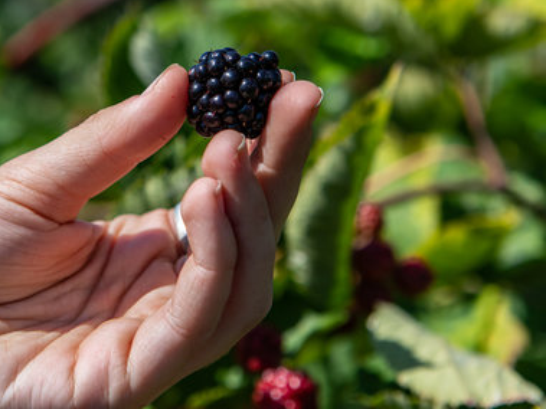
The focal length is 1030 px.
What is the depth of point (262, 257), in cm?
23.1
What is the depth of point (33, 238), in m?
0.26
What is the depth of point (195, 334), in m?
0.23
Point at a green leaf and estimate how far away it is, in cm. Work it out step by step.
Position in the image: (336, 199)
Edges: (307, 297), (396, 66)
Size in the image = sqrt((396 - 307)**2 + (297 - 66)**2) = 248 px
Physical size ~ 6.5 cm
Depth = focal length * physical size / size in the image = 1030 * 6.5 / 248 = 27.0 cm
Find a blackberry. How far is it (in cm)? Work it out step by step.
Position in the image: (232, 91)
Edges: (189, 121), (277, 59)
Size in the image = sqrt((277 - 189)**2 + (121 - 59)**2) = 108 px
Physical size ~ 2.5 cm
Depth = focal length * physical size / size in the image = 1030 * 2.5 / 108 = 23.8 cm
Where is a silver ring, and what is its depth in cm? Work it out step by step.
Position in the image: (180, 228)
Edges: (176, 205), (188, 252)
Size in the image = sqrt((188 - 176)**2 + (252 - 205)**2) = 49 px
Physical size ~ 1.3 cm
Depth = focal length * physical size / size in the image = 1030 * 1.3 / 49 = 27.3 cm
